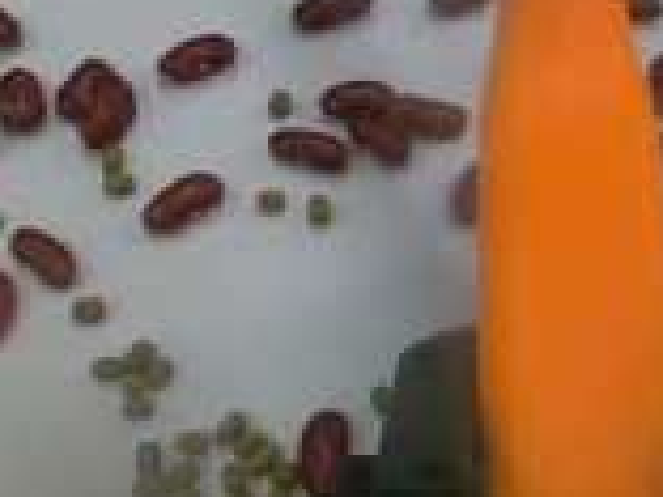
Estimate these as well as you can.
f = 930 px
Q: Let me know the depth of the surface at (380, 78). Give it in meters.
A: approximately 0.200 m
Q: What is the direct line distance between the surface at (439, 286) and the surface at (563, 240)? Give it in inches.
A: approximately 3.8 in
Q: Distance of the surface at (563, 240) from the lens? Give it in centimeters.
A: approximately 7.7 cm
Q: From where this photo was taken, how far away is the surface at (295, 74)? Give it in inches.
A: approximately 7.9 in
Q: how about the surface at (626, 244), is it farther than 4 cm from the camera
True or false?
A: true
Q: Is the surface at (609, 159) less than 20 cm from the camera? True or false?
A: true
